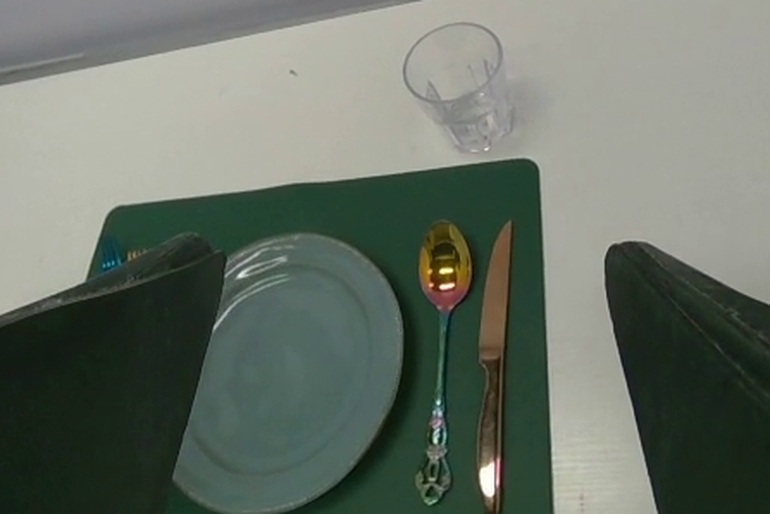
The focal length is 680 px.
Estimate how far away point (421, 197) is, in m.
0.596
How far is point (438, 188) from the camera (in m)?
0.595
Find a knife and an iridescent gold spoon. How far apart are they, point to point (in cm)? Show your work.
Knife: pixel (493, 309), depth ≈ 51.6 cm
Iridescent gold spoon: pixel (445, 252), depth ≈ 52.9 cm
Offset across the image ≈ 5.5 cm
Depth offset = 52.9 − 51.6 = 1.3 cm
Total distance = √(offset across the image² + depth offset²) = √(5.5² + 1.3²) = 5.7 cm
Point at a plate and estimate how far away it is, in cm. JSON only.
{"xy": [298, 382], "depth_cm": 53.0}
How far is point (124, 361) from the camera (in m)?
0.102
